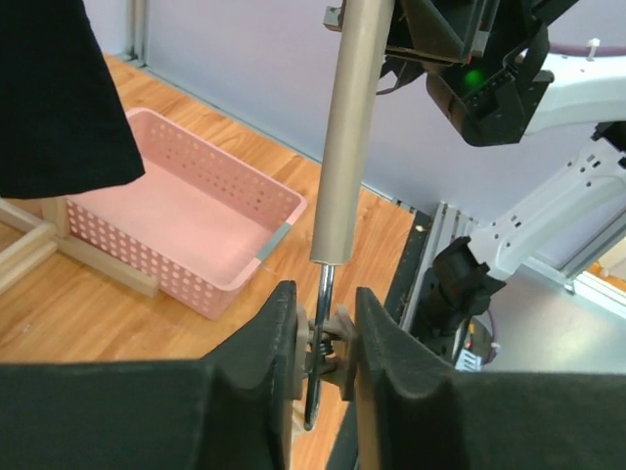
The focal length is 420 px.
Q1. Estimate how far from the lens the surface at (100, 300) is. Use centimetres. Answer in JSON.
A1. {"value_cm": 50.4}

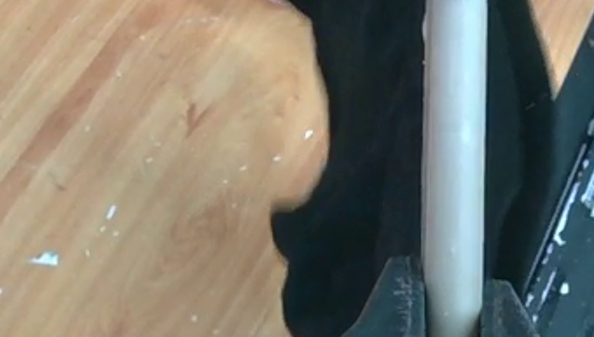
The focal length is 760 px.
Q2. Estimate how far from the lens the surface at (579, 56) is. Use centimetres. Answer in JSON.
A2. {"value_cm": 53.7}

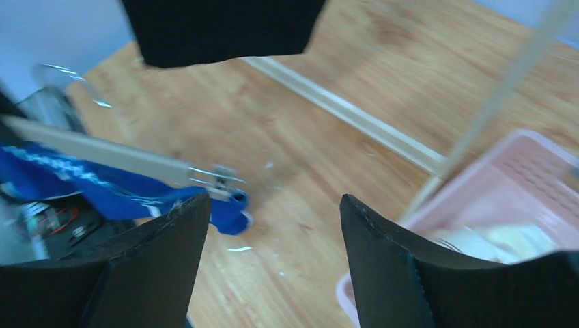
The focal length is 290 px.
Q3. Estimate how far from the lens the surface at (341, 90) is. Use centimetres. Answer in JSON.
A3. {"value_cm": 50.6}

